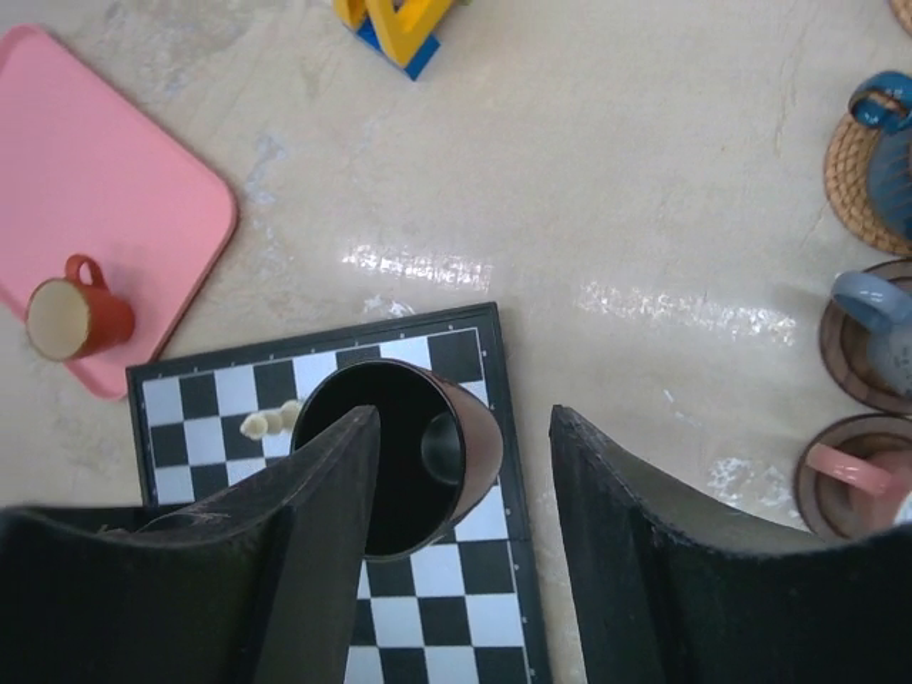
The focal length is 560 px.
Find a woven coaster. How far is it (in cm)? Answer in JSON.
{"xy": [850, 150], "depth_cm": 32.8}
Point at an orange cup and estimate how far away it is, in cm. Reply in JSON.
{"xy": [74, 317], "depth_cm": 42.5}
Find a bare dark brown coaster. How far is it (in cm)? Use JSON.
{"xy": [844, 338], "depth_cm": 32.9}
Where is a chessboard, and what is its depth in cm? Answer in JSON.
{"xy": [448, 613], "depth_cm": 38.5}
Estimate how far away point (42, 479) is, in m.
0.514
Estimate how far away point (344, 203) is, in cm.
42.4
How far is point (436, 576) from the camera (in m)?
0.387
